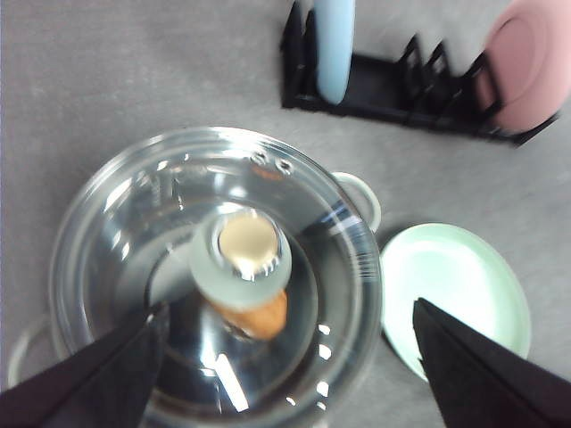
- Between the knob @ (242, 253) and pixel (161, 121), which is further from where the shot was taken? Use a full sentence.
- Comparing how far pixel (161, 121) and the knob @ (242, 253) are from the camera, the farther is pixel (161, 121).
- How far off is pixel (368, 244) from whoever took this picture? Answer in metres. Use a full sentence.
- In camera coordinates, pixel (368, 244) has a depth of 0.351 metres.
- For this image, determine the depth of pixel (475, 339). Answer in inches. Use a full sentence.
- The camera is separated from pixel (475, 339) by 3.9 inches.
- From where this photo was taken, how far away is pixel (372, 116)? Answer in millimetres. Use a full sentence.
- The z-distance from the camera to pixel (372, 116) is 604 millimetres.
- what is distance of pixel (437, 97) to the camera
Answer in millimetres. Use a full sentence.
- Along the camera's viewing axis, pixel (437, 97) is 619 millimetres out.
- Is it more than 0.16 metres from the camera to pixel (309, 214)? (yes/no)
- Yes
